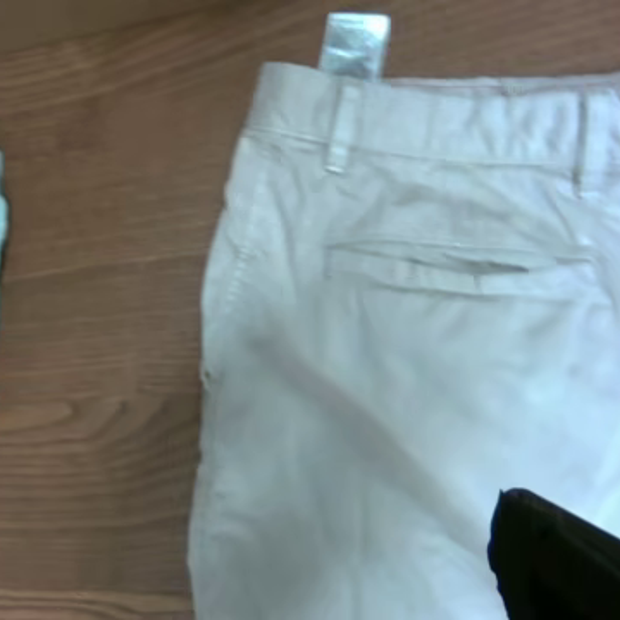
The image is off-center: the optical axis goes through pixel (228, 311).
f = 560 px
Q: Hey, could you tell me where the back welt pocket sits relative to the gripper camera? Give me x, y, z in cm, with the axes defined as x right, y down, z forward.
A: (13.4, -2.4, 32.8)
